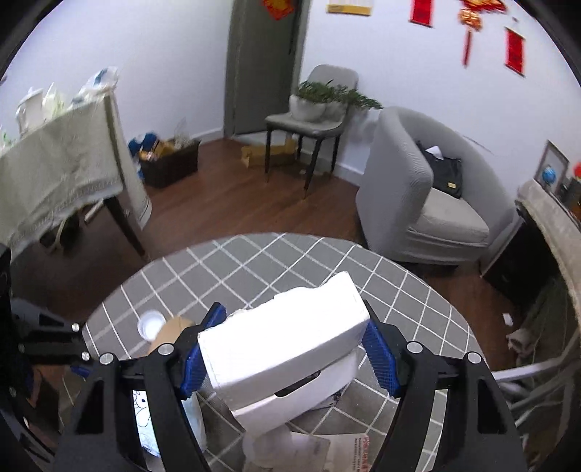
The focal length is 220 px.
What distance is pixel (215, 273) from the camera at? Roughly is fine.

It's roughly 9 in from the lens.

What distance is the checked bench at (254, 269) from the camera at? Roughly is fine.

It's roughly 10 in from the lens.

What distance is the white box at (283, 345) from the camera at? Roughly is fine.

It's roughly 3 in from the lens.

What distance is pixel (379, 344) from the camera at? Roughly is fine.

It's roughly 3 in from the lens.

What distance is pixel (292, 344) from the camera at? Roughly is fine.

It's roughly 3 in from the lens.

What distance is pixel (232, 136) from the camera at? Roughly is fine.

It's roughly 83 in from the lens.

